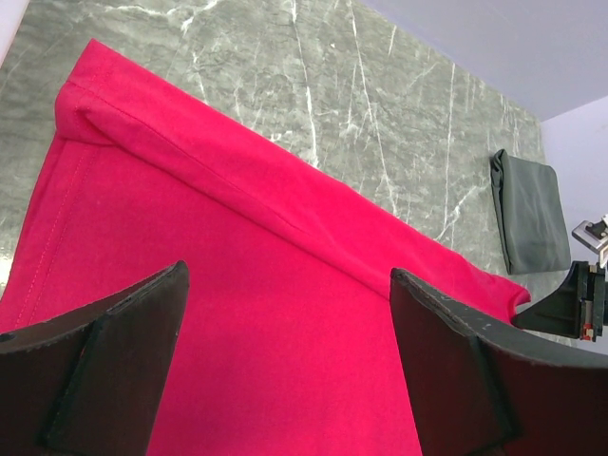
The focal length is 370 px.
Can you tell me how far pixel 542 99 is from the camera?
0.76 metres

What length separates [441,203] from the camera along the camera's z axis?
529 mm

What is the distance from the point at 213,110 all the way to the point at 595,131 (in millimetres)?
811

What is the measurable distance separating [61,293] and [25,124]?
119 millimetres

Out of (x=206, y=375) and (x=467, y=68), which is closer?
(x=206, y=375)

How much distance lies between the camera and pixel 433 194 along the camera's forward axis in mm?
522

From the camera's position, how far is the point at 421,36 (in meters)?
0.58

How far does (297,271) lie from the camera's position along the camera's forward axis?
1.182 feet

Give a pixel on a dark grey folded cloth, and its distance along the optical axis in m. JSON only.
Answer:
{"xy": [530, 211], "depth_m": 0.646}

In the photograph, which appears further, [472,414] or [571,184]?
[571,184]

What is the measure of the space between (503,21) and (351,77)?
11.30 inches

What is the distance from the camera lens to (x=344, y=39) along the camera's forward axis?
472mm

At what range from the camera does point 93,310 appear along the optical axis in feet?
0.32

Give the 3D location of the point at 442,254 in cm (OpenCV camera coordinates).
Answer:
(18.4, 3.1, 48.8)

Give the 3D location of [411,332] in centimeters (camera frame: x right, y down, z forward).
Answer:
(3.5, 3.3, 11.9)

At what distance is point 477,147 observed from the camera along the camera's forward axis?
62.3 cm

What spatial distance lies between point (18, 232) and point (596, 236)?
621 millimetres
